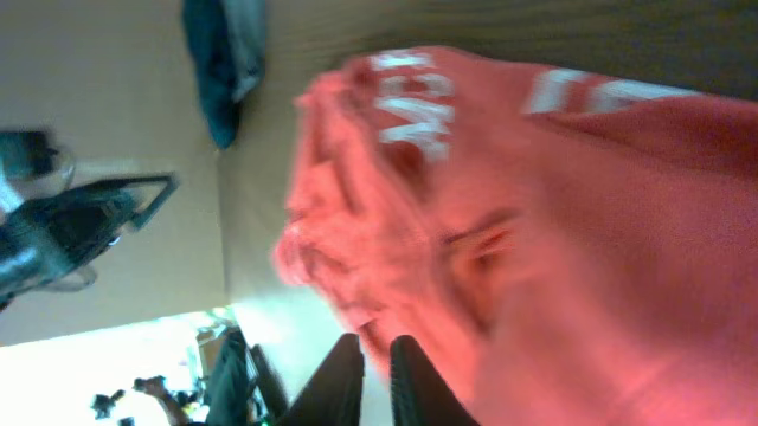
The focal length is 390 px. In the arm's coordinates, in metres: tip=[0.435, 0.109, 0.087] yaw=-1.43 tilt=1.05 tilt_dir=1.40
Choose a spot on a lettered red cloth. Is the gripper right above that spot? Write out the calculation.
Lettered red cloth: at (522, 205)
Going straight down, the gripper lands at: (555, 297)
Offset right in the picture ≈ -0.018 m
Offset up in the picture ≈ 0.030 m
Picture right, in the arm's axes = (cos(yaw), sin(yaw)) = (cos(-1.43), sin(-1.43)) = (0.140, -0.990)
Picture up, in the arm's axes = (-sin(yaw), cos(yaw)) = (0.990, 0.140)
Move = offset right * picture right + offset up * picture up = -0.018 * (0.140, -0.990) + 0.030 * (0.990, 0.140) = (0.027, 0.022) m
Target = tip + move = (0.435, 0.109) + (0.027, 0.022) = (0.462, 0.131) m
Length of the move = sqrt(0.027^2 + 0.022^2) = 0.035 m
Lined up (within 0.02 m)? 0.035 >= 0.02, so no
